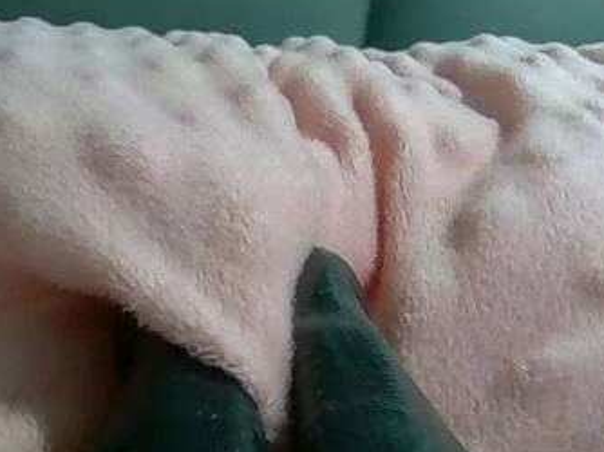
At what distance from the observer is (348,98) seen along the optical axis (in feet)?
0.430

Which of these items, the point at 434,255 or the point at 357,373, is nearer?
the point at 357,373

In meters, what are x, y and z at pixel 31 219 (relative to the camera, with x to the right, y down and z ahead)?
(-0.027, -0.001, 0.071)

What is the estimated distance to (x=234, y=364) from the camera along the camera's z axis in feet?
0.215

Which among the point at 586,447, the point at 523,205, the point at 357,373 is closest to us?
the point at 357,373

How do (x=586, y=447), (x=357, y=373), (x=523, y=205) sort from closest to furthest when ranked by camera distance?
(x=357, y=373), (x=586, y=447), (x=523, y=205)

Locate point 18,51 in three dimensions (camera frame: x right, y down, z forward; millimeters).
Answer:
(-44, -27, 110)

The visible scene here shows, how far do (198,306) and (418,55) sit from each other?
10.9cm

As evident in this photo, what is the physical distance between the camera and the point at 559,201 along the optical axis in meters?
0.112

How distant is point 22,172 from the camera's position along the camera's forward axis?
7.4 centimetres

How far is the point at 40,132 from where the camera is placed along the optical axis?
0.255 ft

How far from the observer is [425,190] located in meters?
0.115

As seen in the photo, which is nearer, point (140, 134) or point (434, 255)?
point (140, 134)

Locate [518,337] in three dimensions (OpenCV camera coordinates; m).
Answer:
(0.027, 0.014, 0.096)

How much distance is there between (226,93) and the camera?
0.111 meters

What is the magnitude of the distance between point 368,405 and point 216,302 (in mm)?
16

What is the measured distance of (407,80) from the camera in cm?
14.6

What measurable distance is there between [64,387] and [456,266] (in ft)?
0.183

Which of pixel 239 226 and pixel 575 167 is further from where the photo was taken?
pixel 575 167

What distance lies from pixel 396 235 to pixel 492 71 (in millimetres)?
56

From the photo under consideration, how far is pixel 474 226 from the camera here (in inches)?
4.28
